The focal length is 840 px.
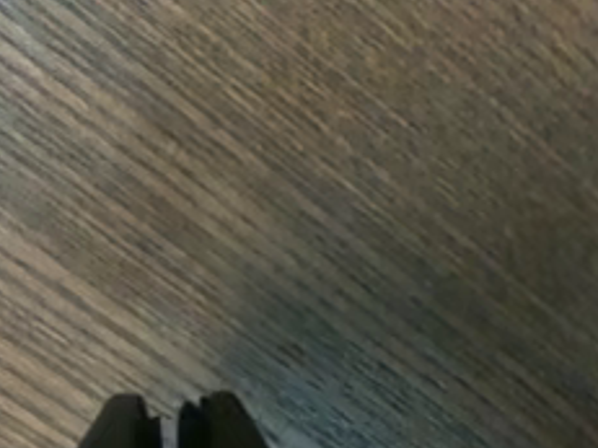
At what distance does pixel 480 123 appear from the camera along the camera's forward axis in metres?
0.107

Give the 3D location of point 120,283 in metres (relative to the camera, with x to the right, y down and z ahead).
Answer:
(-0.023, 0.008, 0.107)

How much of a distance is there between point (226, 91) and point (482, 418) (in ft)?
0.190

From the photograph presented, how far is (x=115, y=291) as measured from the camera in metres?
0.107

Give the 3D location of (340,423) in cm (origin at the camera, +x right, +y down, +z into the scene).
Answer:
(0.5, 2.7, 11.9)

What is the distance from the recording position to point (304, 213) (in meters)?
0.107

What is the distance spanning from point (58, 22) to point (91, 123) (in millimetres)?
13

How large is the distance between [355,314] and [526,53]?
39 mm

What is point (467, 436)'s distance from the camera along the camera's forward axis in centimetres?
12.3

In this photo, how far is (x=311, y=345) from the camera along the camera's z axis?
0.114m

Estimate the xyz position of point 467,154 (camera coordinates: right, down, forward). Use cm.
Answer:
(2.1, -0.9, 10.8)

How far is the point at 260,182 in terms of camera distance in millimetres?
105

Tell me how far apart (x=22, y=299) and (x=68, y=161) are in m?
0.019

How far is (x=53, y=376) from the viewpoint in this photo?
0.110 metres

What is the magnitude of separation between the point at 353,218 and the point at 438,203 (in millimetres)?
11

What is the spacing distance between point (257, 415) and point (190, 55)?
0.050 metres

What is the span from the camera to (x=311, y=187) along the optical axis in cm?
10.6

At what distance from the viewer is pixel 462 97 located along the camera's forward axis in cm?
10.5
